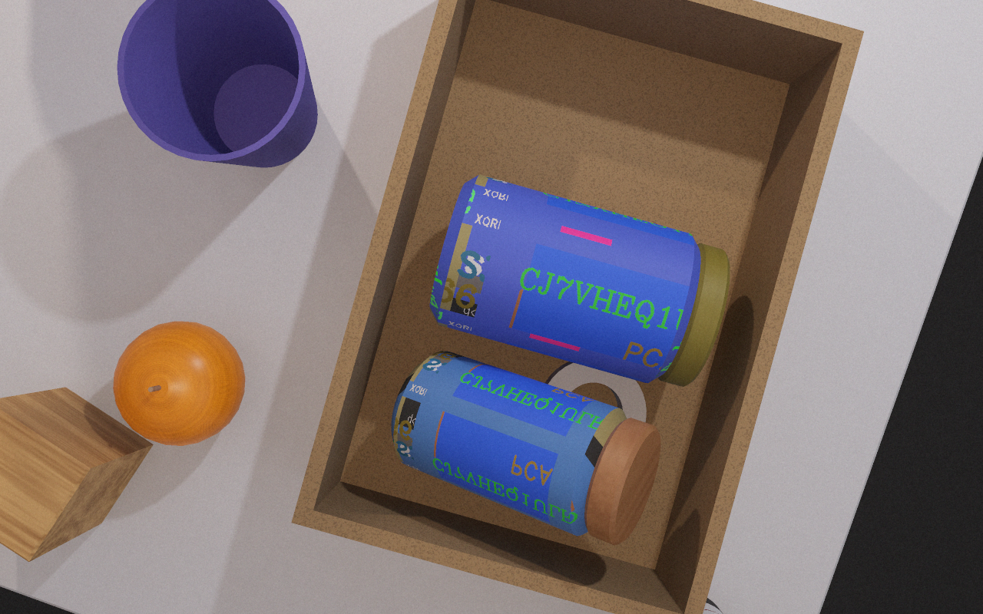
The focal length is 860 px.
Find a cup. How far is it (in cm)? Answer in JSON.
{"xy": [219, 80], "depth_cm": 47.5}
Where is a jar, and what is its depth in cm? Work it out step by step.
Pixel: (527, 445)
Opposite edges: (394, 404), (650, 489)
Apparent size = sqrt((650 - 394)^2 + (489 - 404)^2) = 270 px
Actual size: about 13.1 cm
Distance = focal length * actual size / apparent size = 860 * 13.1 / 270 = 41.7 cm
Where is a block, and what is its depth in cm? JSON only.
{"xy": [60, 468], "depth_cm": 40.4}
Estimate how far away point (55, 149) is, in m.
0.48
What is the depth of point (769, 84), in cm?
48.1
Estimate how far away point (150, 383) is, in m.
0.42
